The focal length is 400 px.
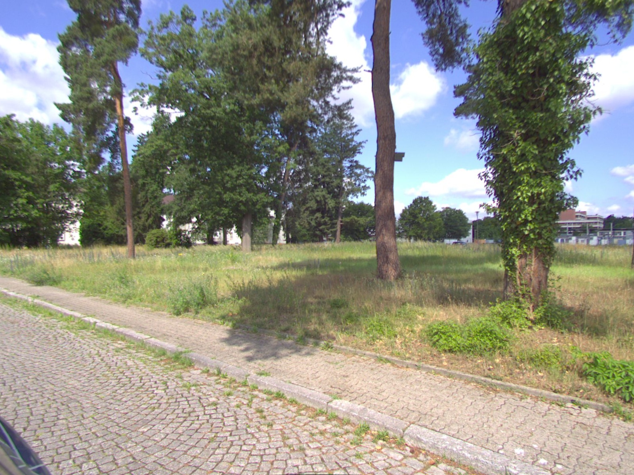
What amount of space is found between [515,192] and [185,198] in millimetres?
61797

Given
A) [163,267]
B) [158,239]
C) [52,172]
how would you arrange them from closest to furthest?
[163,267], [52,172], [158,239]

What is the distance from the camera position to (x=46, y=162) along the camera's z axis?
164 feet

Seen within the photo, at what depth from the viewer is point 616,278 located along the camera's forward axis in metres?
10.9

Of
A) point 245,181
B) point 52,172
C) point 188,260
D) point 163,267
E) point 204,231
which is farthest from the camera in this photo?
point 204,231

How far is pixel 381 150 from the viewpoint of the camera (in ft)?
38.8

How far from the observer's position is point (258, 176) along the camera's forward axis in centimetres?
4101

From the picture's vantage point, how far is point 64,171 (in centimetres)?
5332

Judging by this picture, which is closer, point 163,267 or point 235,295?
point 235,295

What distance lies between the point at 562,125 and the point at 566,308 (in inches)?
93.2

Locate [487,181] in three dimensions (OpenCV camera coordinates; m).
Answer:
(2.48, -0.80, 5.75)

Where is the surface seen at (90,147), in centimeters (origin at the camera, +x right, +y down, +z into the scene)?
(-1460, -564, 2550)

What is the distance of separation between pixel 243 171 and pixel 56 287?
2798 cm

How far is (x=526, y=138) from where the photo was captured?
5158 millimetres

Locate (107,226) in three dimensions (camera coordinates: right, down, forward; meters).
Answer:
(-38.23, -1.93, 72.40)

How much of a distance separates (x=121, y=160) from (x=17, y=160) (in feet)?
62.5

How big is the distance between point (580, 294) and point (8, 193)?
5082 centimetres

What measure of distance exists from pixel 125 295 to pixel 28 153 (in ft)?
176

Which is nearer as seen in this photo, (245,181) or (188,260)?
(188,260)

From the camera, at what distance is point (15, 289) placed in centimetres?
1306

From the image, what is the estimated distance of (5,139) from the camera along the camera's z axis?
1644 inches

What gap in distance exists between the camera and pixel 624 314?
5.76 m

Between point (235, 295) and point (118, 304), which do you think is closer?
point (235, 295)
